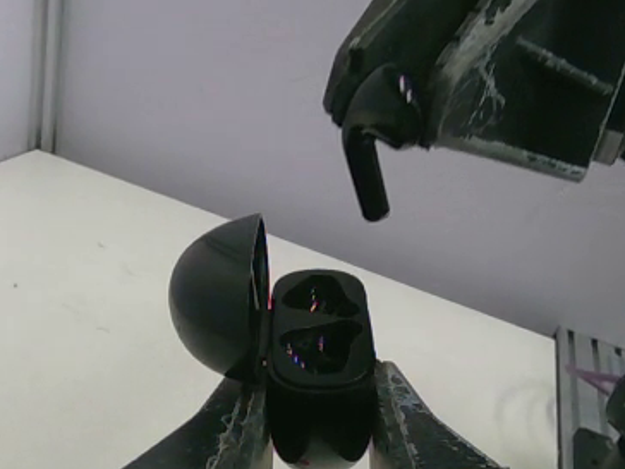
- the spot at (581, 279) depth: 796 millimeters
- the spot at (200, 449) camera range: 91 millimeters
- distance from the spot at (143, 274) to the spot at (584, 292): 513 millimeters
- distance camera to the spot at (143, 274): 691 millimeters
